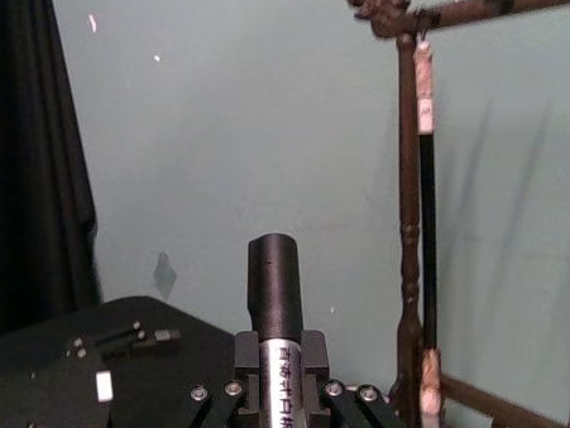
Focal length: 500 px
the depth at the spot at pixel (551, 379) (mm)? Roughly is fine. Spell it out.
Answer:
Four hundred one millimetres
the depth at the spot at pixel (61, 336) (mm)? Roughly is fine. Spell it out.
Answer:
Six hundred forty millimetres
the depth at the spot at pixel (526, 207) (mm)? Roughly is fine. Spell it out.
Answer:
Three hundred ninety-six millimetres
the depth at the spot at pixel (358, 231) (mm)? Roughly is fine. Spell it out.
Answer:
Five hundred one millimetres
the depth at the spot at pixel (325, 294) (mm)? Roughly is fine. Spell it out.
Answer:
Five hundred forty-three millimetres
